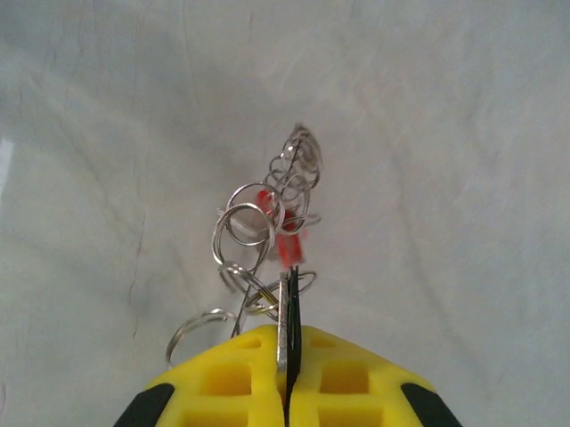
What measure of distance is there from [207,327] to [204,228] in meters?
0.065

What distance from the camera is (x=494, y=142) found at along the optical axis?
35.1 cm

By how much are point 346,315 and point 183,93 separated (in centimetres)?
19.9

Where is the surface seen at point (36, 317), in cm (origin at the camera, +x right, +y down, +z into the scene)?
(-13.6, 5.7, 19.4)

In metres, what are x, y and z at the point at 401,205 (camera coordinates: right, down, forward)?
(0.102, -0.007, 0.295)

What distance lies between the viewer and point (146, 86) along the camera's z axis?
0.241 metres

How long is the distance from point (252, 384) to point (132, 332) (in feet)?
0.559

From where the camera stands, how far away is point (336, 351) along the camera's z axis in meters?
0.075

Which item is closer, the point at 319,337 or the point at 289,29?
the point at 319,337

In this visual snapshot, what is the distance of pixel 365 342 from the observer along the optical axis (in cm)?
25.9

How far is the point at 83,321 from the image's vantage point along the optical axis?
0.201 m

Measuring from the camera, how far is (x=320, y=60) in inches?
11.65

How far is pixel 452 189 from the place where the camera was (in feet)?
1.045

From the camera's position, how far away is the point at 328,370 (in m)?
0.070

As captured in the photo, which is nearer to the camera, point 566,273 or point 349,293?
point 349,293

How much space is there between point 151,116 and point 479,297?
0.998 ft
